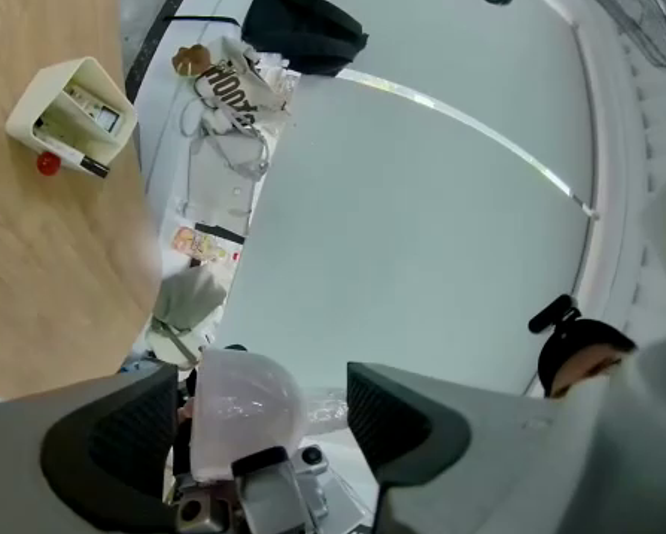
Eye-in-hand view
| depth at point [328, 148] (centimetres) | 89 |
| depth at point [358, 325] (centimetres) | 100 |
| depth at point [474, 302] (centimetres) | 107 |
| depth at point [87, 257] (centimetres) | 26 |
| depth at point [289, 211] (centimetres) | 89 |
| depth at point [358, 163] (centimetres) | 91 |
